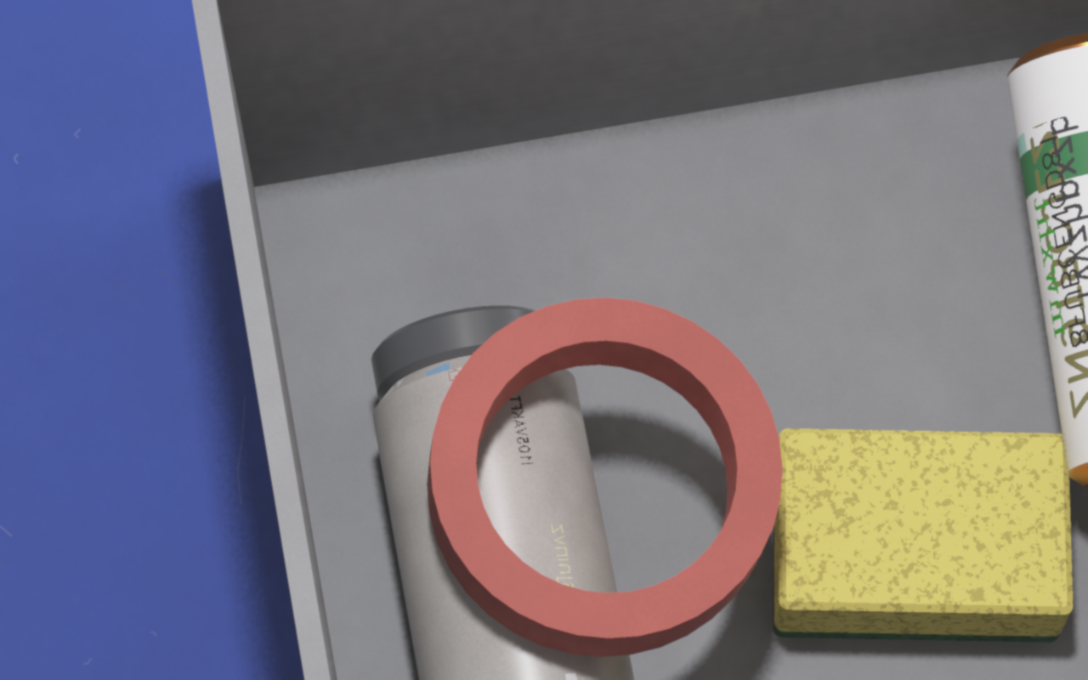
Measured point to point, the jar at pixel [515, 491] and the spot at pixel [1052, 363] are 6.7 in apart.
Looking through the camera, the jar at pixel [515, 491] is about 43.0 in away.
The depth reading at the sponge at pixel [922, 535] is 43.9 in.
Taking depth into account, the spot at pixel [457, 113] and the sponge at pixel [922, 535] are 7.9 in apart.
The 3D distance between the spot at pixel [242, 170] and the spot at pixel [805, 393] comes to 9.3 in.
